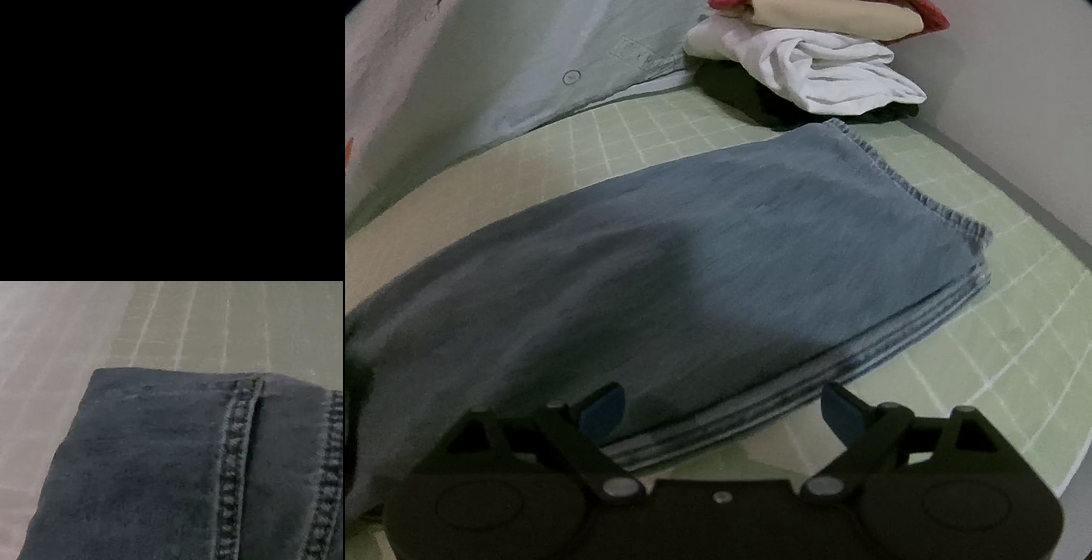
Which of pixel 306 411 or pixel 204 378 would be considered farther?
pixel 204 378

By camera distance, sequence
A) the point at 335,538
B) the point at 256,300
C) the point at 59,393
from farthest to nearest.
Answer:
the point at 256,300 > the point at 59,393 > the point at 335,538

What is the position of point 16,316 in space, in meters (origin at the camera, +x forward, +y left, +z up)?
(0.405, 0.178, 0.129)

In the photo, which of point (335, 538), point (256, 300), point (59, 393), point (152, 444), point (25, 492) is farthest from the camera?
point (256, 300)

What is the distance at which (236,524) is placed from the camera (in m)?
0.146

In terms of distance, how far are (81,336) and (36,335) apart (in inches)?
2.11

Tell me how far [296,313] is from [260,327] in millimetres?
51

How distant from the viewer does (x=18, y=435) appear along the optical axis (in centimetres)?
27.1

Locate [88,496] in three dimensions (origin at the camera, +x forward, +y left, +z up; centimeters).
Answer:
(16.7, 3.8, -3.4)

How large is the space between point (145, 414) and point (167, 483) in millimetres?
38

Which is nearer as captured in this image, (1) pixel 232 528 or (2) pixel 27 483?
(1) pixel 232 528

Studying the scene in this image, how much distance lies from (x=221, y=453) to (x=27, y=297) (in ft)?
1.258

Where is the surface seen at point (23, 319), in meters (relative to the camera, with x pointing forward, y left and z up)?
(0.398, 0.166, 0.122)

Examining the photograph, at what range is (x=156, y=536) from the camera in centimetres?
14.9

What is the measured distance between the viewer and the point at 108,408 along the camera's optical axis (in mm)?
195

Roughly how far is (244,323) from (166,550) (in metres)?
0.270

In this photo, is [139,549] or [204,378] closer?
[139,549]

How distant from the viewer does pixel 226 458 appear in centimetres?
15.8

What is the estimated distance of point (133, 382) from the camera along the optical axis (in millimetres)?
206

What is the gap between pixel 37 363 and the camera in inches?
13.15

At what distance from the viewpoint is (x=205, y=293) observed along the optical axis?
1.323 ft

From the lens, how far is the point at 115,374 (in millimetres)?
225

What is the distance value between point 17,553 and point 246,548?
0.142m
